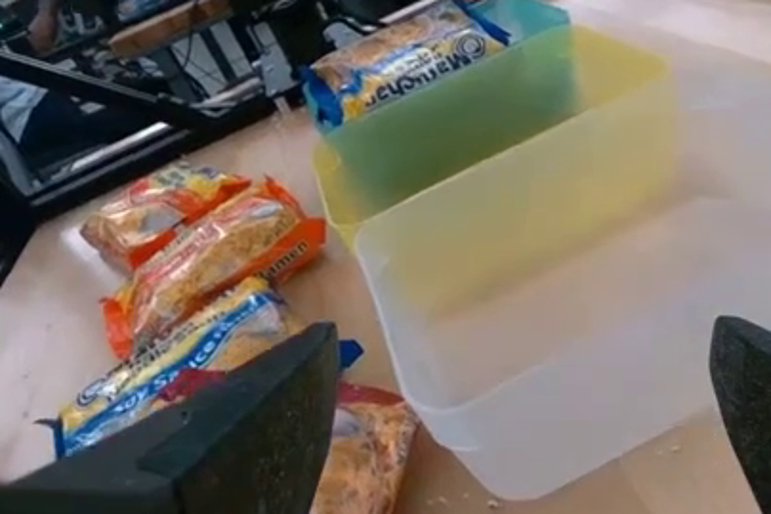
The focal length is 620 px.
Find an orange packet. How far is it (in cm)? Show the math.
Position in the image: (166, 201)
Edges: (100, 250), (213, 168)
Size in pixels = sqrt((213 - 100)^2 + (250 - 168)^2) = 140 px
Real size ≈ 10.8 cm
Distance = focal length * real size / size in pixels = 620 * 10.8 / 140 = 47.8 cm
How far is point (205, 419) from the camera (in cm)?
6.9
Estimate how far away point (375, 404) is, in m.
0.250
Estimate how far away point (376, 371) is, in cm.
30.1
